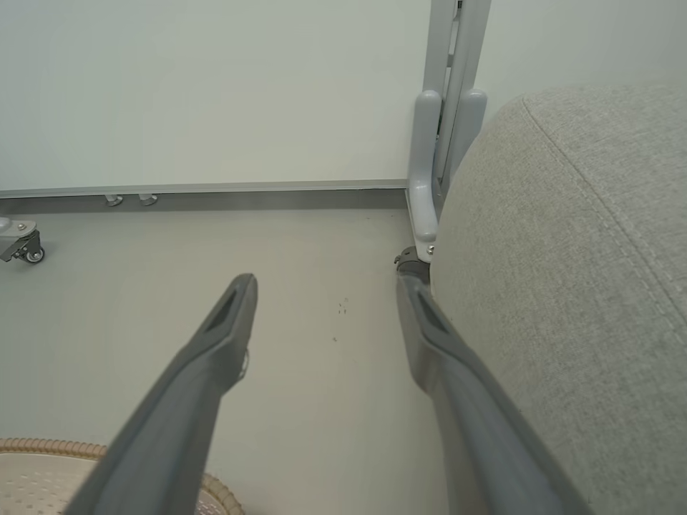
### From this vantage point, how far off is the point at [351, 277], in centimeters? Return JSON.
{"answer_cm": 59.7}

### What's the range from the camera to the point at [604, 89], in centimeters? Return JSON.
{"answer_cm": 26.2}

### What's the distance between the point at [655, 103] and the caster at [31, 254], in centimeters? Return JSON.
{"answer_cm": 90.8}

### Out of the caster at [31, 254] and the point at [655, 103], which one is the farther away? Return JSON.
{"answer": "caster at [31, 254]"}

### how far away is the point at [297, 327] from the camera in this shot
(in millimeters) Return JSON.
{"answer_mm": 527}

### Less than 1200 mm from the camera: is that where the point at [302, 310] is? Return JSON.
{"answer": true}

